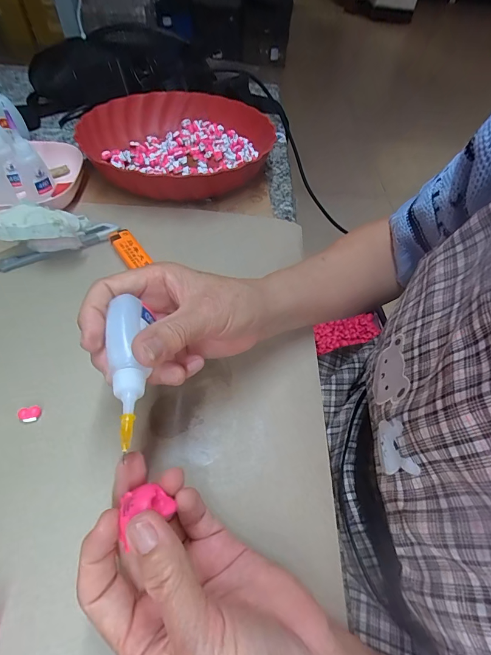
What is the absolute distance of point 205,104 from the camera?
1.676 ft

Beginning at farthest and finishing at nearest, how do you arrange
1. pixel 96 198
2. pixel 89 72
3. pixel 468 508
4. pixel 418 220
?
pixel 89 72, pixel 96 198, pixel 418 220, pixel 468 508

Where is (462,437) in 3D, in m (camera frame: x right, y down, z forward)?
(0.100, 0.051, 0.160)

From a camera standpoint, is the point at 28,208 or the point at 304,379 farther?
the point at 28,208

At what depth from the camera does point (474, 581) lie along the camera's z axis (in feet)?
0.517

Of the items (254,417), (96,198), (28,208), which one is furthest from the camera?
(96,198)

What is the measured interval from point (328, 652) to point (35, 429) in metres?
0.226

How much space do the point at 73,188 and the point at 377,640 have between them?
49.3 cm

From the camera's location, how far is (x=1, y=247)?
1.160ft

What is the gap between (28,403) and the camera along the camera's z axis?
262mm

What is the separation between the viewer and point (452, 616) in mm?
159

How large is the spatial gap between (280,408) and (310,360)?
0.173 ft

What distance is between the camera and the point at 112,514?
16.7 centimetres

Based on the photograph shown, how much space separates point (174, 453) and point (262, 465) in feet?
0.210

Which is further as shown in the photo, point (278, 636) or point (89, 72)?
point (89, 72)

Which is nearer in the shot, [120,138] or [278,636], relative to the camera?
[278,636]

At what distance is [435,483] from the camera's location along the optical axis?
18.2 cm

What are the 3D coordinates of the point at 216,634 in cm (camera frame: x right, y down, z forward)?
(-1.2, 12.4, 14.0)

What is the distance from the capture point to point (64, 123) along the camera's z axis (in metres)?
0.536

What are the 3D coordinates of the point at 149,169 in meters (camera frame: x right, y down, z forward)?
(-0.124, -0.203, 0.445)

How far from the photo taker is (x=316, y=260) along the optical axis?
315 mm

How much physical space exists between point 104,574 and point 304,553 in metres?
0.121

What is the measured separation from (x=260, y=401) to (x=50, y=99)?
621mm
